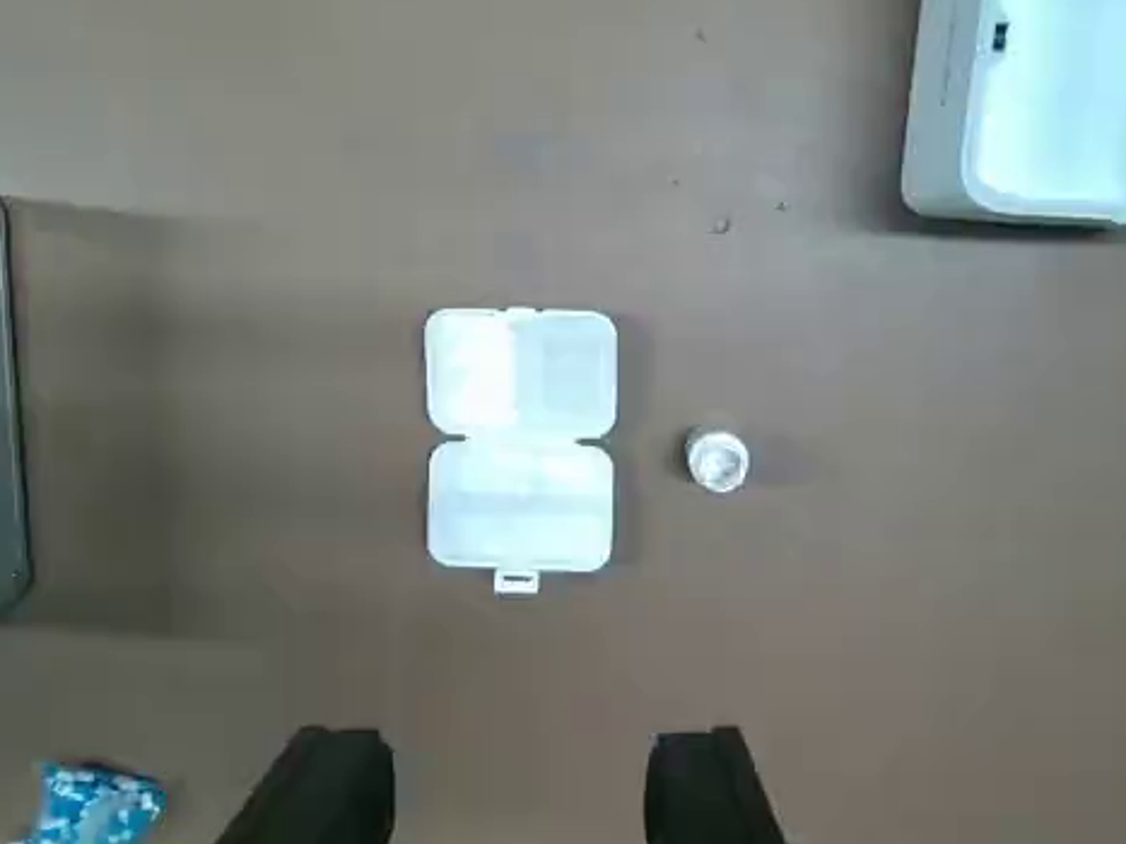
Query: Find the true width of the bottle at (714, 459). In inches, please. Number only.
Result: 1.5
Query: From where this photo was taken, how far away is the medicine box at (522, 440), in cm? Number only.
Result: 55.2
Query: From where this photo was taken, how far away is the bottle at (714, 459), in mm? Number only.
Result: 530
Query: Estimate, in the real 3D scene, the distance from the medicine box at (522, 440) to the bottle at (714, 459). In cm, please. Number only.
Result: 11.3
